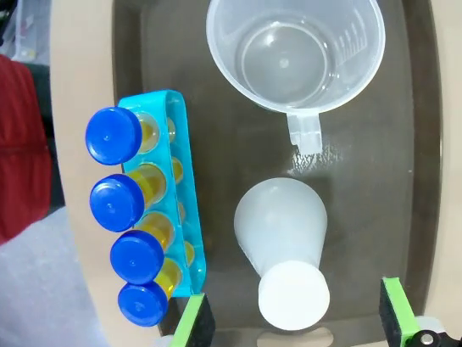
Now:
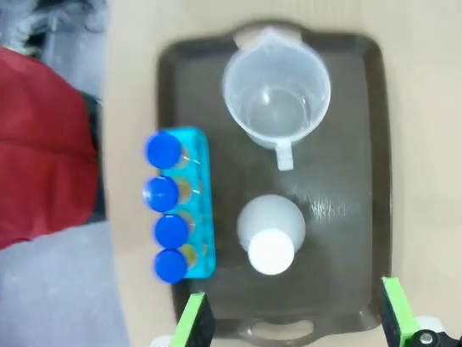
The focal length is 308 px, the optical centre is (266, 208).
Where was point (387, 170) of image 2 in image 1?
[438, 143]
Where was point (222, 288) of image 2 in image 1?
[218, 296]
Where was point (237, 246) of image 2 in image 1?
[235, 245]
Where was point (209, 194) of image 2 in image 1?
[192, 178]
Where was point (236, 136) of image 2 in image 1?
[228, 93]
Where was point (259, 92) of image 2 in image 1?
[260, 32]
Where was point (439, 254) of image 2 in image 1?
out of view
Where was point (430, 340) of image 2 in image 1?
on the gripper
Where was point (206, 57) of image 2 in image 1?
out of view
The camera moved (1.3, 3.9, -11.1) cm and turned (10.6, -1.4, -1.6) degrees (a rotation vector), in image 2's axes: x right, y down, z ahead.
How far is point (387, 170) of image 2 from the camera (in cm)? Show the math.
Match in image 1: (438, 143)
Lens distortion: too large to triangulate
Depth by eye ≈ 35.9 cm
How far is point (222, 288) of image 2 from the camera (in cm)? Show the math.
Match in image 1: (218, 296)
Lens distortion: small
Corrected for the turn = (218, 296) rotated by (-10.6, 1.4, 1.6) degrees = (219, 360)
Shift in y = 360 − 288 = 72 px
Pixels from centre = 360 − 208 = 152 px
Depth = (focal length × move down − pixels from centre × move ahead) / shift = (308 × 3.9 − 152 × (-11.1)) / 72 = (1201.2 − (-1687.2)) / 72 = 2888.4 / 72 = 40.1 cm
